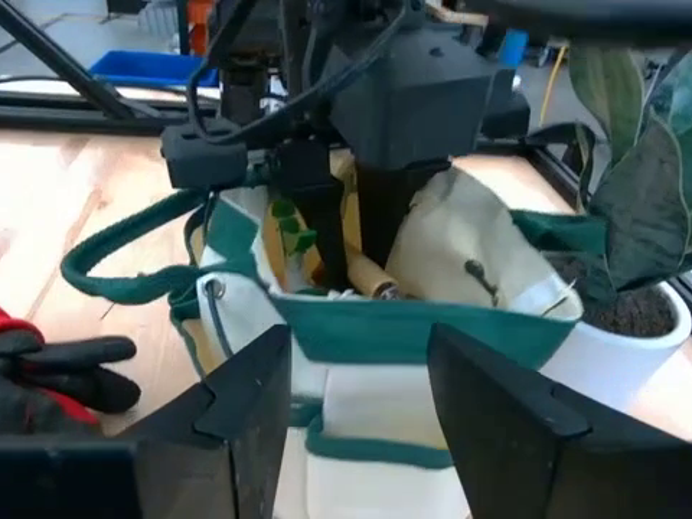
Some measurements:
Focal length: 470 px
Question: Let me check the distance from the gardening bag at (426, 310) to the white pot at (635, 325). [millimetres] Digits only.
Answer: 198

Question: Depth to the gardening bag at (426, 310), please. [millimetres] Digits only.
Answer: 139

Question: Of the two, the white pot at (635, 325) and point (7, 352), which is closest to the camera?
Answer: point (7, 352)

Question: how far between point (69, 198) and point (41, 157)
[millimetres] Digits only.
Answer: 99

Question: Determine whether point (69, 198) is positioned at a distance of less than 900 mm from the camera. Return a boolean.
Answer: true

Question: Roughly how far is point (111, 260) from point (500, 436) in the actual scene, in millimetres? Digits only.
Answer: 357

